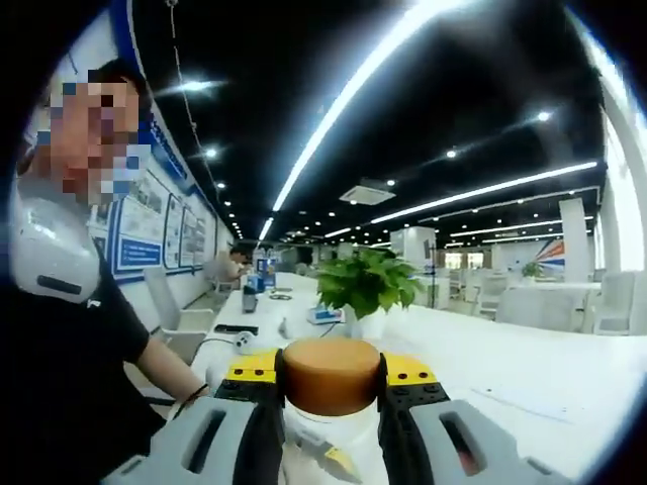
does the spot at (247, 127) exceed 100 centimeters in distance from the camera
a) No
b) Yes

b

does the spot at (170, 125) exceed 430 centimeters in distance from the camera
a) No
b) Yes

a

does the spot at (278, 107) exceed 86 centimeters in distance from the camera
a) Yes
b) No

a

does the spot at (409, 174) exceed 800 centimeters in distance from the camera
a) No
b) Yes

a

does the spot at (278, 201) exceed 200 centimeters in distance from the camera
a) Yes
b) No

a

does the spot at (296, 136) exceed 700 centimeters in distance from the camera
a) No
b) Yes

a

